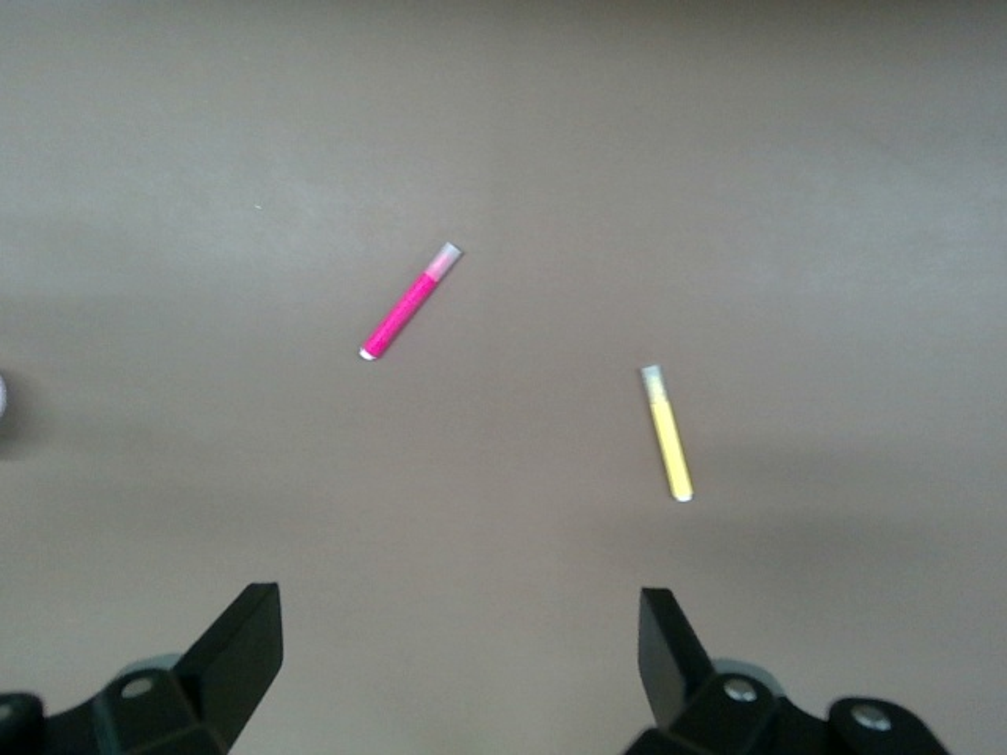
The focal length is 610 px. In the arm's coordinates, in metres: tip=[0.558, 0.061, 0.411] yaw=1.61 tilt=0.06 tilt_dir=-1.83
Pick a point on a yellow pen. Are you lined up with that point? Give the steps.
Yellow pen: at (680, 483)
Where the gripper would land: (516, 399)
Offset right in the picture ≈ 0.153 m
Offset up in the picture ≈ -0.081 m
Picture right, in the arm's axes = (cos(yaw), sin(yaw)) = (cos(1.61), sin(1.61)) = (-0.039, 0.999)
Picture up, in the arm's axes = (-sin(yaw), cos(yaw)) = (-0.999, -0.039)
Move = offset right × picture right + offset up × picture up = 0.153 × (-0.039, 0.999) + (-0.081) × (-0.999, -0.039) = (0.075, 0.156) m
Goal = tip + move = (0.558, 0.061) + (0.075, 0.156) = (0.633, 0.217) m
Distance to move = √(0.075² + 0.156²) = 0.173 m
Lined up (within 0.02 m)? 0.173 ≥ 0.02, so no
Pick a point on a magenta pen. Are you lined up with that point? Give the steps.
Magenta pen: at (425, 283)
Where the gripper would land: (516, 399)
Offset right in the picture ≈ -0.082 m
Offset up in the picture ≈ 0.110 m
Picture right, in the arm's axes = (cos(yaw), sin(yaw)) = (cos(1.61), sin(1.61)) = (-0.039, 0.999)
Picture up, in the arm's axes = (-sin(yaw), cos(yaw)) = (-0.999, -0.039)
Move = offset right × picture right + offset up × picture up = -0.082 × (-0.039, 0.999) + 0.110 × (-0.999, -0.039) = (-0.107, -0.086) m
Goal = tip + move = (0.558, 0.061) + (-0.107, -0.086) = (0.451, -0.025) m
Distance to move = √((-0.107)² + (-0.086)²) = 0.137 m
Lined up (within 0.02 m)? 0.137 ≥ 0.02, so no
